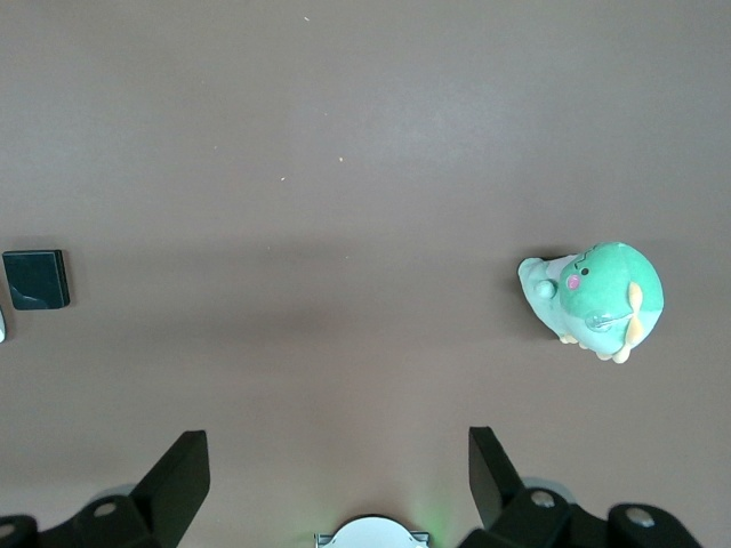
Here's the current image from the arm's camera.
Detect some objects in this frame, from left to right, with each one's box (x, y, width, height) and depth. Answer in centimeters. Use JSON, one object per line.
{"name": "dark green box", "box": [2, 250, 68, 61], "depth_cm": 60.9}
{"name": "turquoise plush toy", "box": [519, 242, 145, 121], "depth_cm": 45.9}

